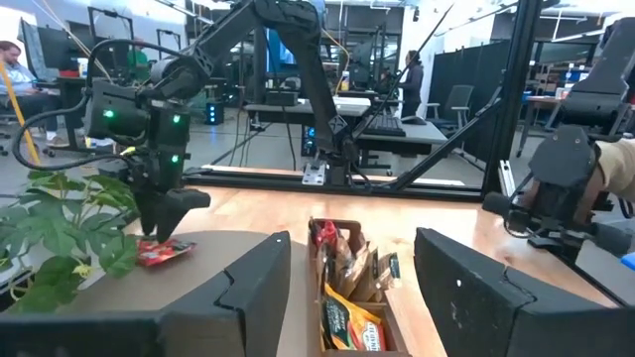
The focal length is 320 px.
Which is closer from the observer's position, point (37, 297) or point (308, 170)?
point (37, 297)

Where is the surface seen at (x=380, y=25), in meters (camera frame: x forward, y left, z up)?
(4.067, -0.766, 1.993)

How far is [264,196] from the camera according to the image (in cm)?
72.1

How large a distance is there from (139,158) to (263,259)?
0.438m

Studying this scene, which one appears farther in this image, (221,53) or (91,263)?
(221,53)

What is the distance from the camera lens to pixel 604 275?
0.466 m

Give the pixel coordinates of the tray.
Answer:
(347, 297)

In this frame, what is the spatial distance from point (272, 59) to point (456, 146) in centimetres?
82.7

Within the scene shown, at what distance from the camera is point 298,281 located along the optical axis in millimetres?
428

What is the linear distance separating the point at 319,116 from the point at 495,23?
388.4 centimetres

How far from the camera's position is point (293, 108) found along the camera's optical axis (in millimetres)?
1264

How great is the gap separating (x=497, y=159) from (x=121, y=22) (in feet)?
15.391

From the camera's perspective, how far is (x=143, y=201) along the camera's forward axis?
45.1 cm

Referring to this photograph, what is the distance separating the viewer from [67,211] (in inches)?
13.97

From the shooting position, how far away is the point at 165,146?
45.3 centimetres

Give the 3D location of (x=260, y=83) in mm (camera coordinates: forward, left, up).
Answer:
(1267, 236, 388)

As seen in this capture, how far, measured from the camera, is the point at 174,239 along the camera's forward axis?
49.3 cm

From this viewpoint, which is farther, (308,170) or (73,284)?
(308,170)
